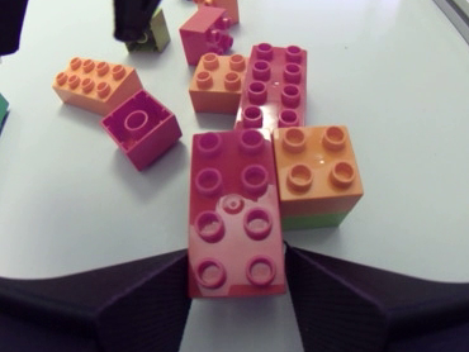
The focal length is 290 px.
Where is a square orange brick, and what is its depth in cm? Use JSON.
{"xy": [317, 166], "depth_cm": 10.6}
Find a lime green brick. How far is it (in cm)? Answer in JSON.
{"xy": [154, 41], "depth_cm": 18.8}
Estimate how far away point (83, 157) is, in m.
0.16
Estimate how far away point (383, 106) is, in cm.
16.2
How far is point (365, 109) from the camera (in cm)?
16.1
